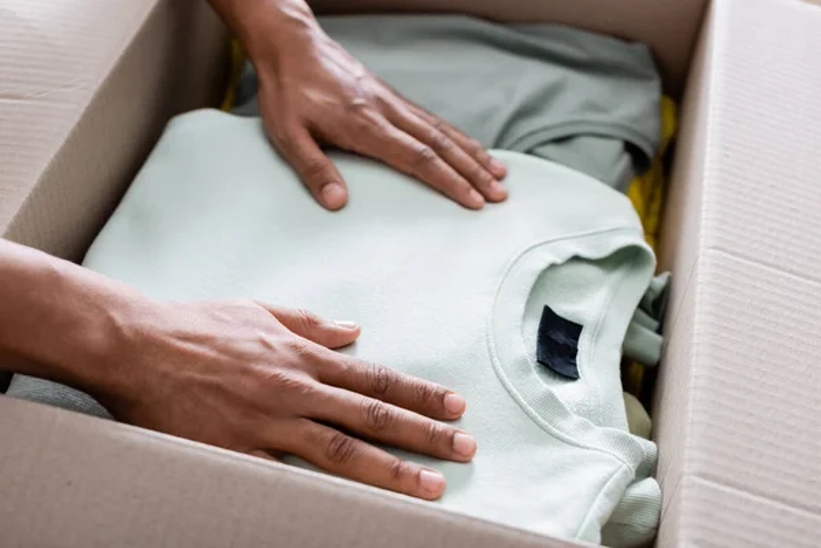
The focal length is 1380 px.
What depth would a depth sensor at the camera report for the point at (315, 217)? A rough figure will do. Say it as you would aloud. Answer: Seventy-six centimetres
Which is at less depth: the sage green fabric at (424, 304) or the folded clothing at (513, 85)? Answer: The sage green fabric
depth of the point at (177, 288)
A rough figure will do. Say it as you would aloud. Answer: Seventy-two centimetres
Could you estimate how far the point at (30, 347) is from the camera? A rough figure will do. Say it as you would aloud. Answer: Sixty-four centimetres
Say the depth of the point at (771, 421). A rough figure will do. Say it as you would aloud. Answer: Sixty-four centimetres
